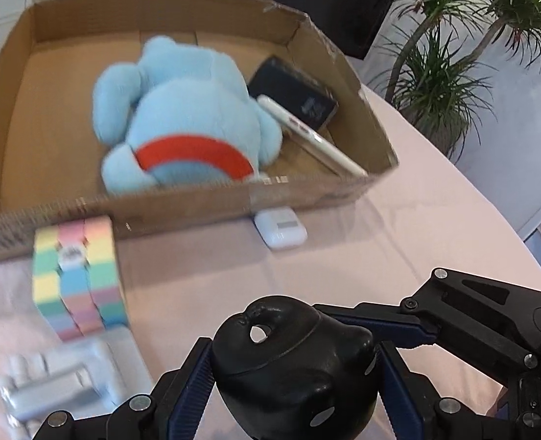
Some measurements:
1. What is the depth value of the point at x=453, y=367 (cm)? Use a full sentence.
The estimated depth of the point at x=453, y=367 from the camera is 24.0 cm.
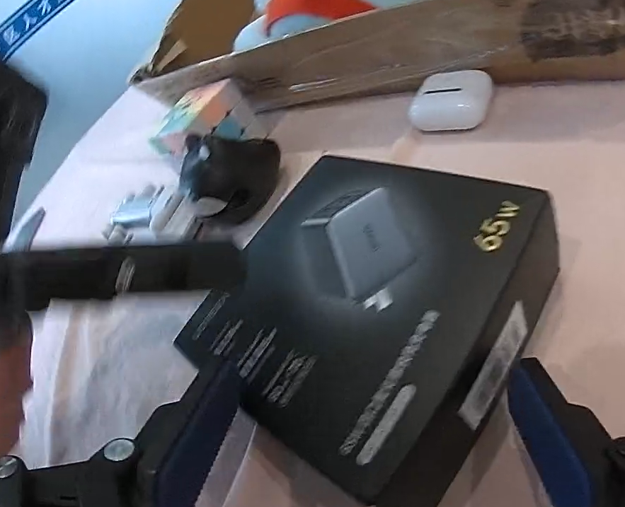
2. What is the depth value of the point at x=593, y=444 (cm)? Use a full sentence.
The estimated depth of the point at x=593, y=444 from the camera is 6.7 cm.
